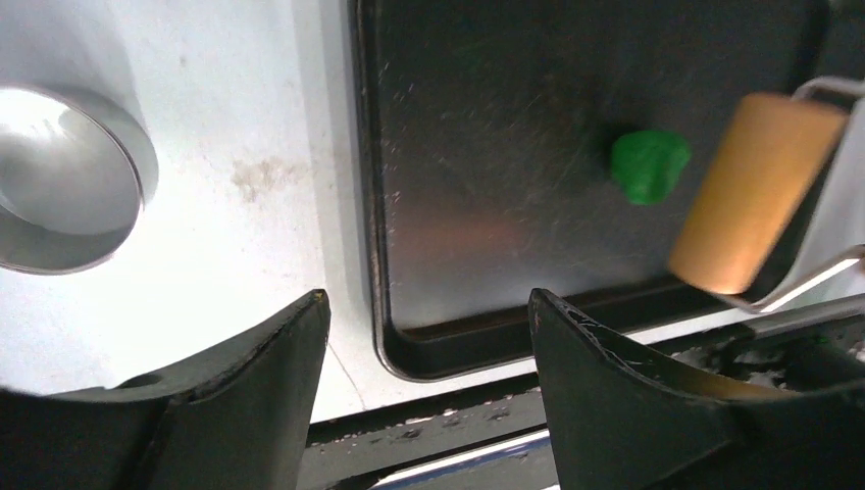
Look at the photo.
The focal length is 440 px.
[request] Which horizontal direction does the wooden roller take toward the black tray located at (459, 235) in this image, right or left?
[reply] left
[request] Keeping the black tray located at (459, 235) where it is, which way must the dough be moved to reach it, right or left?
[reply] left
